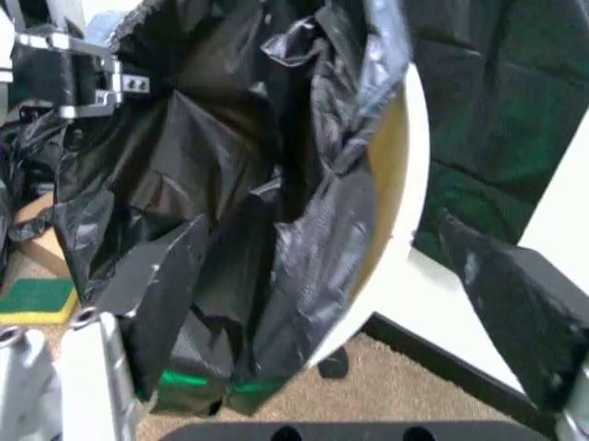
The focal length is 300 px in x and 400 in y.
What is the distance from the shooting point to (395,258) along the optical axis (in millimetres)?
180

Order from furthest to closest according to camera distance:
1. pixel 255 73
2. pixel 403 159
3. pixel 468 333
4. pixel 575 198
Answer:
pixel 468 333 → pixel 575 198 → pixel 255 73 → pixel 403 159

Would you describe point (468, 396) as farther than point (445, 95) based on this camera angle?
Yes

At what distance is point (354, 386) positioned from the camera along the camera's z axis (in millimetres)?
568

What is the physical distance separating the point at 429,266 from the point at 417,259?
0.071 feet

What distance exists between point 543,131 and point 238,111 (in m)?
0.355

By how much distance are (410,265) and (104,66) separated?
49.2cm

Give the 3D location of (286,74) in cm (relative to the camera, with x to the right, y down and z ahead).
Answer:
(-0.2, -9.8, 26.2)

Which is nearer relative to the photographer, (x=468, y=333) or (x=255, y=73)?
(x=255, y=73)

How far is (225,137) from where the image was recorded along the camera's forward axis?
29.8 centimetres

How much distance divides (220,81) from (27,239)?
0.596 meters

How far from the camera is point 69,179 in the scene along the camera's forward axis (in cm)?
21.2

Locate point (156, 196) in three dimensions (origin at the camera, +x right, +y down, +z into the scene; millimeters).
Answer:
(-118, -18, 265)

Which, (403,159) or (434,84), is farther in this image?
(434,84)

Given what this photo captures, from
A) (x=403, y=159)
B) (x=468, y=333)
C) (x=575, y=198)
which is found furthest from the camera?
(x=468, y=333)

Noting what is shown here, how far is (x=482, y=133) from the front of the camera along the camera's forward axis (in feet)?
1.244

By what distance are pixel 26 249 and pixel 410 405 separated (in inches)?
31.97

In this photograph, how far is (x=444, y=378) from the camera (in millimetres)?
581

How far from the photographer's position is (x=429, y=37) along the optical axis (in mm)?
373

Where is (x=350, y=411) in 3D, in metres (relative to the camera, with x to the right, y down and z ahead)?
(0.111, 0.257, 0.537)

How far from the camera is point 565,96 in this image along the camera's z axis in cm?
32.5

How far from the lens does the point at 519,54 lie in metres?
0.334

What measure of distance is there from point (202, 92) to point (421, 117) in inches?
7.89
